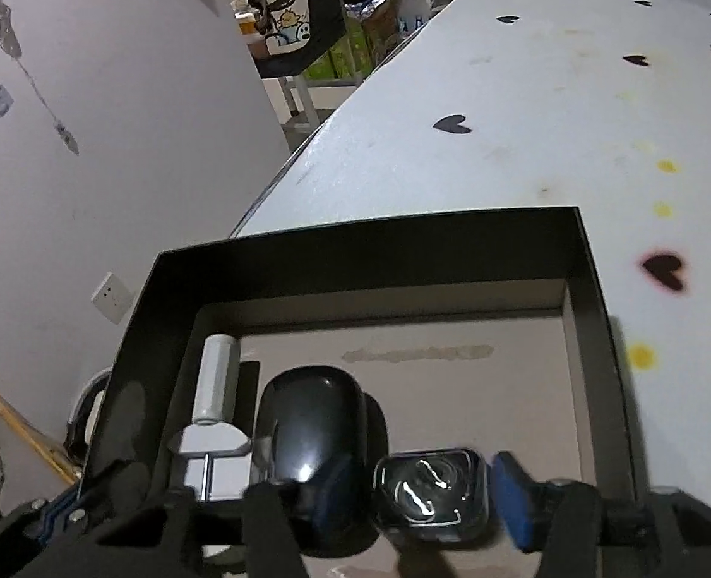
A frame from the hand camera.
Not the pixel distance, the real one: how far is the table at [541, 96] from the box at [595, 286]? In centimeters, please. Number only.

26.3

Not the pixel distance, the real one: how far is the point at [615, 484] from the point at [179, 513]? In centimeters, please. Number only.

12.1

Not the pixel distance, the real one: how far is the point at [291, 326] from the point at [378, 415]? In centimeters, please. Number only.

7.2

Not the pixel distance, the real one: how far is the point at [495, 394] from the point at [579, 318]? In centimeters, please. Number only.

5.1

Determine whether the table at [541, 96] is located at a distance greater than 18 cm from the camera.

yes

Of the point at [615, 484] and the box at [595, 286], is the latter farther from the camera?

yes

